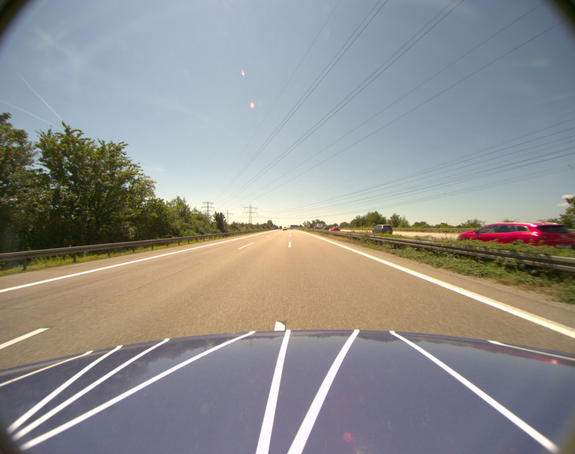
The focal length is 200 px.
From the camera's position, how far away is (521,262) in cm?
535

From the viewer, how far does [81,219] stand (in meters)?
15.3

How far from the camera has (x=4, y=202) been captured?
34.9 feet

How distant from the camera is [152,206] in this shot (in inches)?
886

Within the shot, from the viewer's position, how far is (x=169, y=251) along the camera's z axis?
15.2m

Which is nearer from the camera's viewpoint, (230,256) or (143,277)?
(143,277)

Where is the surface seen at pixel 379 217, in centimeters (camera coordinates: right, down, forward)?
(3435, -462, 7641)

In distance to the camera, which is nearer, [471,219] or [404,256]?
[404,256]

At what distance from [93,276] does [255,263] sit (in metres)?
6.06

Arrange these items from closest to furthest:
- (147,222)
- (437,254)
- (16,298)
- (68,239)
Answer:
(16,298) → (437,254) → (68,239) → (147,222)

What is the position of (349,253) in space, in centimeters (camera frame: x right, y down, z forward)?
(348, 140, 1152)

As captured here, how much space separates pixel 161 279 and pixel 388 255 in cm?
1059

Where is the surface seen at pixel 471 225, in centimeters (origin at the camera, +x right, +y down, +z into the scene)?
(2855, -56, 3150)

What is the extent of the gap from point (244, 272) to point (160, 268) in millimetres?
4199

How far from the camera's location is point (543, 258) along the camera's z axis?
4.96 meters

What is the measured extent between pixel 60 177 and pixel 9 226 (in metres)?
5.78

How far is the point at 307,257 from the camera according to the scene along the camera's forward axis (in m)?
10.7

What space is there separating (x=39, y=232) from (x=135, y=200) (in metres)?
8.92

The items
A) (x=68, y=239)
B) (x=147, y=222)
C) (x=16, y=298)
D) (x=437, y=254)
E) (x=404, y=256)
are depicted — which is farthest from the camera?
(x=147, y=222)

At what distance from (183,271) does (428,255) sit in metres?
10.6

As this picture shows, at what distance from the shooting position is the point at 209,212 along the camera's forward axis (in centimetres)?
4421

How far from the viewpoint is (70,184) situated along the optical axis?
51.4 feet

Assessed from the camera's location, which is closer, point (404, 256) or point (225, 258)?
point (404, 256)
